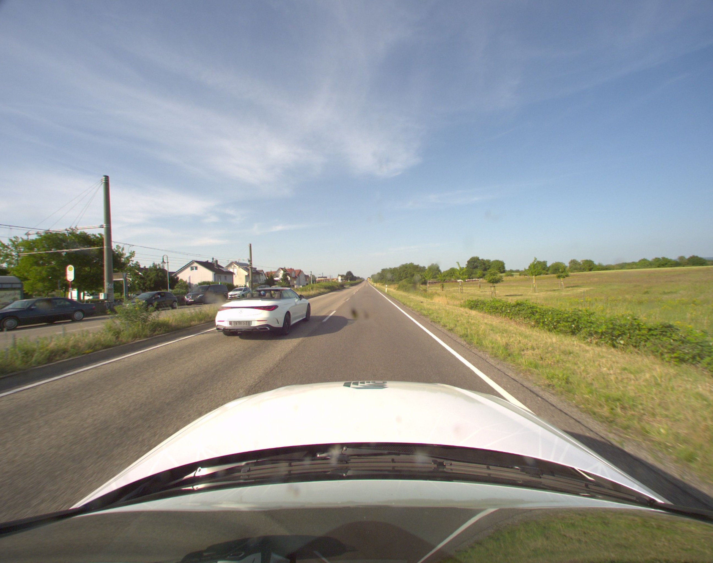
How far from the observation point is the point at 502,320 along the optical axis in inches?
461

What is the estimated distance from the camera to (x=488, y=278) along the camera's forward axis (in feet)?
109

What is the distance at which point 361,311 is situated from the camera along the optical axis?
46.5 feet

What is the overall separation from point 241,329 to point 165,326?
384 cm

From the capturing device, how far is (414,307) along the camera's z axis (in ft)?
50.2

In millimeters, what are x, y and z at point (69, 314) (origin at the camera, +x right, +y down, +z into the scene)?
(-15793, 1838, 14423)

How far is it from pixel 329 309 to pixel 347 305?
302 cm

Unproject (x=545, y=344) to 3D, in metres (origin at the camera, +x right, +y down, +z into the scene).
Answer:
(4.16, 1.45, 6.03)

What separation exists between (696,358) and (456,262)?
39640 millimetres

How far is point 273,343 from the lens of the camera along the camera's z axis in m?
6.66

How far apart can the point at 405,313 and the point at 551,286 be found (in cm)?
5441

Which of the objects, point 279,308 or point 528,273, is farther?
point 528,273

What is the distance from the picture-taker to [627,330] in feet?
23.4

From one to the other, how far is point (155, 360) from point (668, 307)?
23.6 meters

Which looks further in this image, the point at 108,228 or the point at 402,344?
the point at 108,228

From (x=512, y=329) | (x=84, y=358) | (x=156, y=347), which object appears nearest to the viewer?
(x=84, y=358)

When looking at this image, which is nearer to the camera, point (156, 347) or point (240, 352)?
point (240, 352)

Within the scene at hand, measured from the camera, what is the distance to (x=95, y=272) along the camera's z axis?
114 ft

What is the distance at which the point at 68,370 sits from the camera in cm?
488

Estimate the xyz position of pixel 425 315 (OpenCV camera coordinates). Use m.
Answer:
(2.92, 1.61, 12.15)

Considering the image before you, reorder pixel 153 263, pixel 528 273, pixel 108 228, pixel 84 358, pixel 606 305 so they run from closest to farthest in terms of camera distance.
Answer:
pixel 84 358 < pixel 606 305 < pixel 108 228 < pixel 528 273 < pixel 153 263

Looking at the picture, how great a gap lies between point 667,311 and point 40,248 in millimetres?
50945

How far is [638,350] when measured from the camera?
669 cm
